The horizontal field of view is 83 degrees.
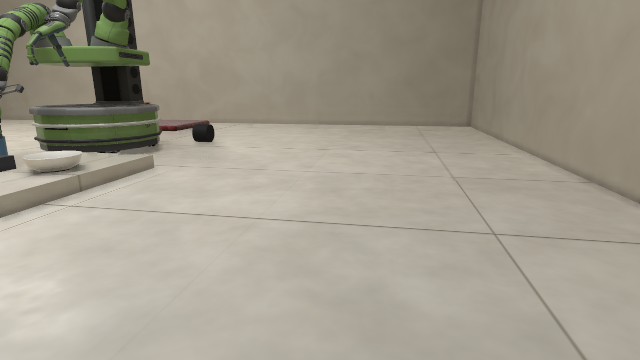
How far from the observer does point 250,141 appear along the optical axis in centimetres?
247.9

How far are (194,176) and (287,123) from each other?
2.391 metres

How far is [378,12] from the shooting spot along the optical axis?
3364 millimetres

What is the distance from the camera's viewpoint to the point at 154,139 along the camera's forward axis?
6.907ft

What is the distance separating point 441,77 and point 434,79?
2.54 inches

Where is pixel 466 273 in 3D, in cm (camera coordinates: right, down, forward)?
(27.8, 17.8, 68.4)

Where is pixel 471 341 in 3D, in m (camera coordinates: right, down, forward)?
(0.210, 0.224, 0.499)

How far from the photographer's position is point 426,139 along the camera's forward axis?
8.399 feet

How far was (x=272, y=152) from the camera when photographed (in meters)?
2.034

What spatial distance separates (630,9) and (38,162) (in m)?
2.037

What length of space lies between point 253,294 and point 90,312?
0.252 metres

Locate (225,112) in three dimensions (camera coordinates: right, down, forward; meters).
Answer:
(-1.018, -0.727, 3.880)

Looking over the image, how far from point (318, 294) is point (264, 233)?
30.2cm

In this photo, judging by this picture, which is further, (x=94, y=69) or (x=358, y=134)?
(x=358, y=134)

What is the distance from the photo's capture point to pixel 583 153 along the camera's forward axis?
1430mm

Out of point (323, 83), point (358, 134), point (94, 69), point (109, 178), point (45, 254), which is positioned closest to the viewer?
point (45, 254)

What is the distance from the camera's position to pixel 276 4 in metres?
3.518

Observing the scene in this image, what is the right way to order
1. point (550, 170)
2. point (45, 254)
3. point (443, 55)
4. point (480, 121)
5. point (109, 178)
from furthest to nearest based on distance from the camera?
point (443, 55) → point (480, 121) → point (550, 170) → point (109, 178) → point (45, 254)

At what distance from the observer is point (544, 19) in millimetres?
1857

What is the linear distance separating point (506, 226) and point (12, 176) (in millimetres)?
1544

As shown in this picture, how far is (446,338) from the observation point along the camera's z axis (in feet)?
1.656

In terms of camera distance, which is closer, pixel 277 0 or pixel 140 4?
pixel 277 0

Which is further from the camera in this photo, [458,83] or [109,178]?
[458,83]
